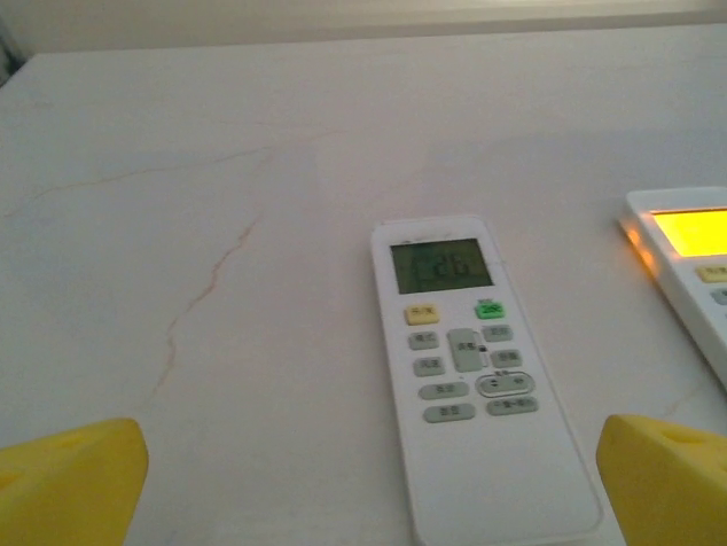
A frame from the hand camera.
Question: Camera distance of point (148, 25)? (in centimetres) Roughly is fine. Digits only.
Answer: 39

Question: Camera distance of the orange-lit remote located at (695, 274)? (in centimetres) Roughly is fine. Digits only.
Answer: 18

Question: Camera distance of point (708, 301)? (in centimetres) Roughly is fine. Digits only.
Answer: 18

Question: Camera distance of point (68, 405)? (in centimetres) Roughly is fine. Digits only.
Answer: 17

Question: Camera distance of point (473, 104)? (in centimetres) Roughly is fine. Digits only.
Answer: 30

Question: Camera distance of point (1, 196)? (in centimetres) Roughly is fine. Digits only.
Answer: 25

